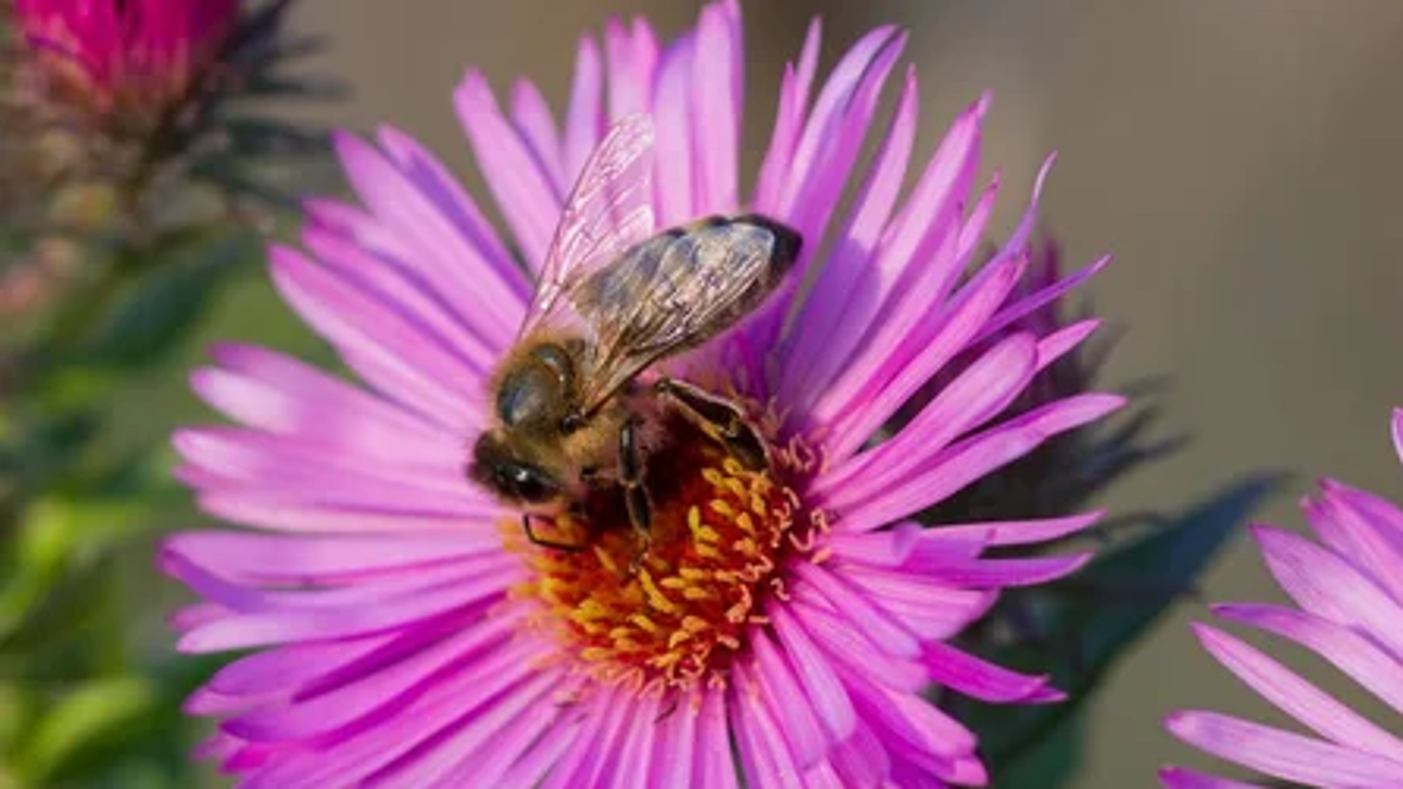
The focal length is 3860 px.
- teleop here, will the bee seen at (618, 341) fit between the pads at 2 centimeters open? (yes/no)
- yes
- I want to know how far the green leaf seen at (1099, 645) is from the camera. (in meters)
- 0.125 meters
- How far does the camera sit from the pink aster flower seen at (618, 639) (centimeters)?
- 13.2 centimeters
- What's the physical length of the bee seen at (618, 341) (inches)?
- 0.6 inches
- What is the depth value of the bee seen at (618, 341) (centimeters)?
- 13.2 centimeters
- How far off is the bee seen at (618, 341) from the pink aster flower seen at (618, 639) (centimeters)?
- 1.0 centimeters
